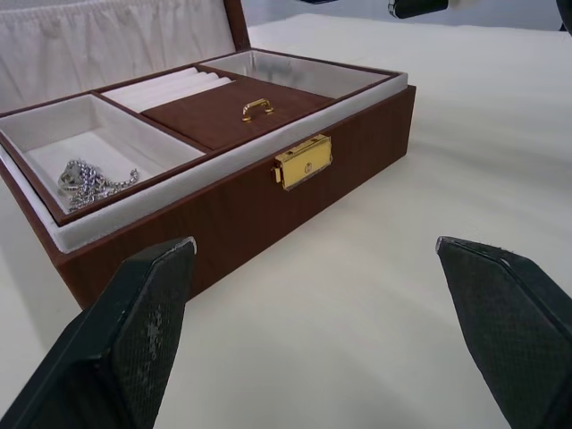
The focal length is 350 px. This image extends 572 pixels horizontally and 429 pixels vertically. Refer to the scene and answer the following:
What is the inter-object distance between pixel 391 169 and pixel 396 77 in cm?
6.0

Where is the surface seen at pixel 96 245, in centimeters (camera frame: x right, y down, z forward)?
(-6.8, 1.1, 12.4)

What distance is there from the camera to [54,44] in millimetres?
250

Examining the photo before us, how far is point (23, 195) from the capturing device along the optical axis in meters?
0.138

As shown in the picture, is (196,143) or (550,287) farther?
(196,143)

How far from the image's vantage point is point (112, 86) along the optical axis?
0.864 ft

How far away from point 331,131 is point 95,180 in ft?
0.430

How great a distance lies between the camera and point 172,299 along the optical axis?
0.083m

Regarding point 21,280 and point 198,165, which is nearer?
point 198,165

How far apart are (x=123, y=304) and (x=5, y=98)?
25.5 cm

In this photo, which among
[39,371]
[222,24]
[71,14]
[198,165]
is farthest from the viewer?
[222,24]

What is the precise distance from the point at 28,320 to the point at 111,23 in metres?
0.229

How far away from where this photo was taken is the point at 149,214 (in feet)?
0.449

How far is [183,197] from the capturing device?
0.145 m

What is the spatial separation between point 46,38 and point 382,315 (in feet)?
0.938

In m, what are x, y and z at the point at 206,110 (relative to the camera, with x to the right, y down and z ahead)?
(-0.047, -0.060, 0.204)

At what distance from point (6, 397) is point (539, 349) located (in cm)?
16.4

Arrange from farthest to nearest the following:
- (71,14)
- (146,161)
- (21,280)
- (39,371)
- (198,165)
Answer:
1. (71,14)
2. (146,161)
3. (21,280)
4. (198,165)
5. (39,371)

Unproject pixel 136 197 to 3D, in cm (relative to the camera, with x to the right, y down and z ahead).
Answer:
(-5.7, -0.6, 13.1)

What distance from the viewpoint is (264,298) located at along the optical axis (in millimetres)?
157

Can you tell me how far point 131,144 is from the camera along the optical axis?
0.222 metres

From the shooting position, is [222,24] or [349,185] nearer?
[349,185]

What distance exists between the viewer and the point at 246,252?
0.576ft
